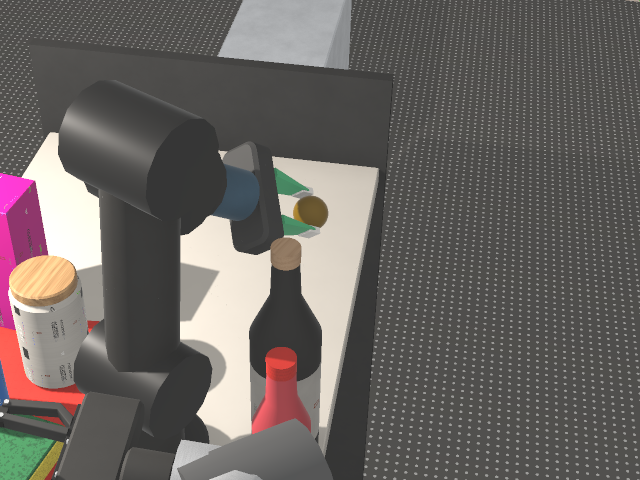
> Please report the distance between the lens and the ball at (x=311, y=211). In metres, please.
1.29
> How far is the jar at (x=48, y=318) from where the picture was taken (metres)?
1.23
> Next: the spot at pixel (x=79, y=342) or the spot at pixel (x=141, y=327), which is closer to the camera?
spot at pixel (x=141, y=327)
> What is the distance between the camera and the spot at pixel (x=207, y=417) (metres)?
1.28
> depth of the spot at pixel (x=294, y=225)
In metres, please.
1.25
> What depth does the camera see the spot at pixel (x=245, y=408) at (metres)?
1.29
> Judging from the image, how far is the ball at (x=311, y=211) from the spot at pixel (x=23, y=45) (metres)?
2.54
> What's the camera's distance to the spot at pixel (x=379, y=18) (metres)?
3.76
